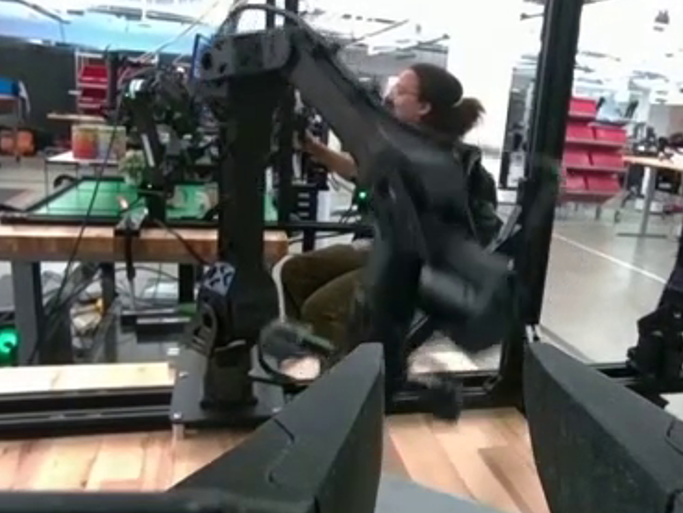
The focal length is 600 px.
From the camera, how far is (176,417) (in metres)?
0.687

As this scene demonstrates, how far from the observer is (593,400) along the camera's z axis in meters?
0.077

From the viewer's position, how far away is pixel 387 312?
0.484m

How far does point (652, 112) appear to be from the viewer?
5360mm

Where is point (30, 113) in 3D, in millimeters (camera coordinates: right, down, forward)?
(-2641, -1219, 5450)

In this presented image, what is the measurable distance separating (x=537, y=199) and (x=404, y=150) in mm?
323

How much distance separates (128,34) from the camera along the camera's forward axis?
210.44 inches

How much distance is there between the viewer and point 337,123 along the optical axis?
0.520 m

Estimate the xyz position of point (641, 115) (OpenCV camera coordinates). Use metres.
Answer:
(2.833, -1.334, 5.401)

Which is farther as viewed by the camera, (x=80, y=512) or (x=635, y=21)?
(x=635, y=21)

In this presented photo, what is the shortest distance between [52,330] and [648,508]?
7.106 ft

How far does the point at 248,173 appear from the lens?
640 millimetres

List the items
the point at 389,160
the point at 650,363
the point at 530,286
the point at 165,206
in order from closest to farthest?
the point at 389,160 < the point at 530,286 < the point at 650,363 < the point at 165,206

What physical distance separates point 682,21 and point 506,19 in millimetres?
1716

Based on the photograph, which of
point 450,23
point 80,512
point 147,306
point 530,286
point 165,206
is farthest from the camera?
point 450,23

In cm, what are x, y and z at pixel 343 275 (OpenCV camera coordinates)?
(1.3, 7.1, 231.0)

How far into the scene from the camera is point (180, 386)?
752 mm

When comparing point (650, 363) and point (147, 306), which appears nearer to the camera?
point (650, 363)

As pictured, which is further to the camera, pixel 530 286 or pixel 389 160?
pixel 530 286

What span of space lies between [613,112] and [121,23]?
4467 millimetres

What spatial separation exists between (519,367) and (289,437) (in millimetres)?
752

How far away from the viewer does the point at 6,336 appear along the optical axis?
6.651ft

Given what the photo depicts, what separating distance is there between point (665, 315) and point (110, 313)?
244.6 centimetres
